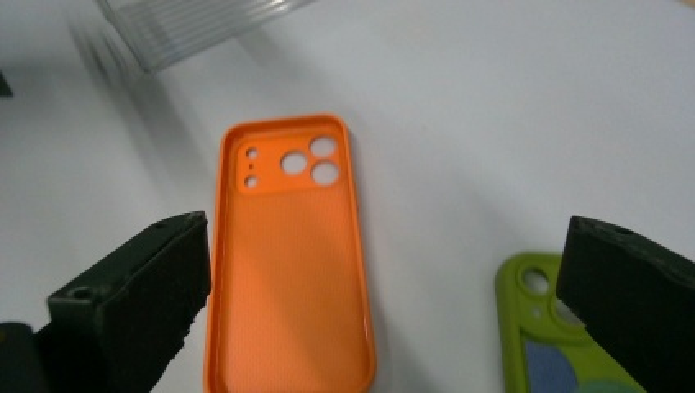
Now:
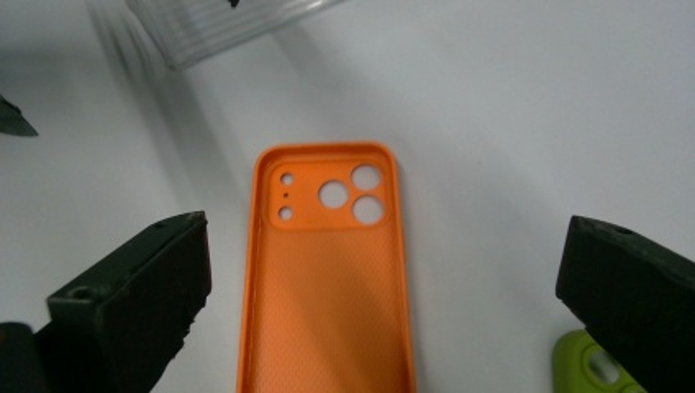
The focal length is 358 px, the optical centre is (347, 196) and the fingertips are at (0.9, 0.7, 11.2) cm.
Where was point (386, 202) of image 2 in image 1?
[340, 165]
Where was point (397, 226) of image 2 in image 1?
[350, 184]
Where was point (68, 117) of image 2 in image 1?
[50, 119]
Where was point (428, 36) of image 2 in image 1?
[376, 30]
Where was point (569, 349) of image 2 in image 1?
[506, 270]
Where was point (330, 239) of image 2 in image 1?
[291, 200]
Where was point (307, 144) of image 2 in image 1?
[268, 121]
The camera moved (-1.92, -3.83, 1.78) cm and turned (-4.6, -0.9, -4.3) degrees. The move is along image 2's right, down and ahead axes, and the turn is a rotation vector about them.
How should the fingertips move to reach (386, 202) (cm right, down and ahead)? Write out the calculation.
Same point in image 1: (340, 165)
Lens distortion: small
Without the rotation = (340, 165) rotated by (4.6, 0.9, 4.3) degrees = (349, 136)
Parallax in y = 136 − 202 = -66 px
Pixels from centre = 136 − 196 = -60 px
Depth = (focal length × move down − pixels from centre × move ahead) / parallax = (358 × (-3.83) − (-60) × 1.78) / (-66) = (-1371.14 − (-106.8)) / (-66) = -1264.34 / (-66) = 19.2 cm
Right of the camera = (x − centre x) × depth / focal length = (386 − 347) × 19.2 / 358 = 2.1 cm
Down from the camera = (y − centre y) × depth / focal length = (202 − 196) × 19.2 / 358 = 0.3 cm
From the fingertips = (right, down, depth) − fingertips = (2.1, 0.3, 19.2) − (0.9, 0.7, 11.2) = (1.2, -0.4, 8.0) cm
Between the fingers? no
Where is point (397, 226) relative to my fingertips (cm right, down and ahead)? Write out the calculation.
Same point in image 1: (350, 184)
Lens distortion: small
Without the rotation = (350, 184) rotated by (4.6, 0.9, 4.3) degrees = (358, 156)
Parallax in y = 156 − 226 = -70 px
Pixels from centre = 156 − 196 = -40 px
Depth = (focal length × move down − pixels from centre × move ahead) / parallax = (358 × (-3.83) − (-40) × 1.78) / (-70) = (-1371.14 − (-71.2)) / (-70) = -1299.94 / (-70) = 18.6 cm
Right of the camera = (x − centre x) × depth / focal length = (397 − 347) × 18.6 / 358 = 2.6 cm
Down from the camera = (y − centre y) × depth / focal length = (226 − 196) × 18.6 / 358 = 1.6 cm
From the fingertips = (right, down, depth) − fingertips = (2.6, 1.6, 18.6) − (0.9, 0.7, 11.2) = (1.7, 0.9, 7.4) cm
Between the fingers? no
